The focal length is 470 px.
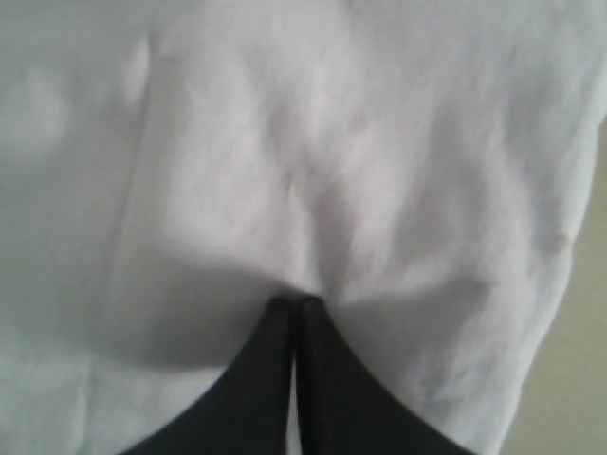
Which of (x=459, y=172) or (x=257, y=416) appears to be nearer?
(x=257, y=416)

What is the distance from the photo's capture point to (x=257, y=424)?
6.6cm

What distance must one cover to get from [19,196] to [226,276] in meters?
0.050

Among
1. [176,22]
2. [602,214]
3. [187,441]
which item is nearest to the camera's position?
[187,441]

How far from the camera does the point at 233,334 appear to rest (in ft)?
0.386

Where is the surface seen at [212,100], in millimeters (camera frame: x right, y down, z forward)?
(-20, -24, 108)

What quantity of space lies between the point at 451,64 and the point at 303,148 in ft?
0.140

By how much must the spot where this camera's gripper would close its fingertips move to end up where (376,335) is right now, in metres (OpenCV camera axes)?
(0.020, 0.002, 0.002)

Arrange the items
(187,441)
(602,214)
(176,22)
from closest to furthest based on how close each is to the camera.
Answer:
(187,441) < (176,22) < (602,214)

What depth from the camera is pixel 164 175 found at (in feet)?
0.355

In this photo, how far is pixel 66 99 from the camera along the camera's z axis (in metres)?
0.107

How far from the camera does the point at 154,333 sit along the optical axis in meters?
0.116

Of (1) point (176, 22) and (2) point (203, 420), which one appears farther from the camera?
(1) point (176, 22)

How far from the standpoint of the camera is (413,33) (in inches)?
4.46

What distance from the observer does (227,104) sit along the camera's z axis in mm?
108

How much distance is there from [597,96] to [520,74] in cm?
2.2

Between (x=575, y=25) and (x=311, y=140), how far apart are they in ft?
0.241

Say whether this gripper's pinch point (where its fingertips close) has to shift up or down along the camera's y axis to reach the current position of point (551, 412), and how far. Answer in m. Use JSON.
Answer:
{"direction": "down", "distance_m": 0.029}

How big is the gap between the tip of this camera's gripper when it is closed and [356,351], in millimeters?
16

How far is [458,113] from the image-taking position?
0.117 meters

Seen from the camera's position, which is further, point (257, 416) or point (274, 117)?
point (274, 117)

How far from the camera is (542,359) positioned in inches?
5.39

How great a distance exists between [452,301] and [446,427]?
0.117 ft

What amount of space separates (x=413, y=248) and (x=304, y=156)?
37 mm

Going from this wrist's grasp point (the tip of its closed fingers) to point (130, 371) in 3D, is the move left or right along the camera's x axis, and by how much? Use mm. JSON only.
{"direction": "left", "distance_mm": 43}

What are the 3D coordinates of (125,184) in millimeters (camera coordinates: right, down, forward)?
(-41, -5, 109)

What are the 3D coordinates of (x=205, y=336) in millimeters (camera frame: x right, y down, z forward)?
(-24, 32, 117)
